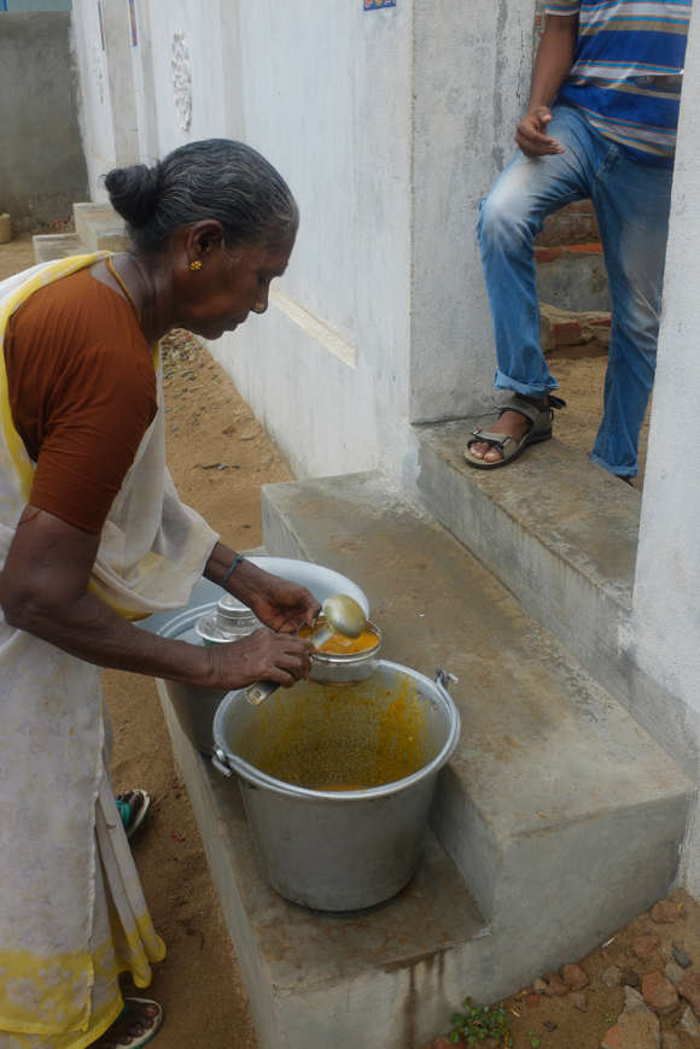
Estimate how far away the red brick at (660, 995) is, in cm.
183.4
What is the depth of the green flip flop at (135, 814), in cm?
270.9
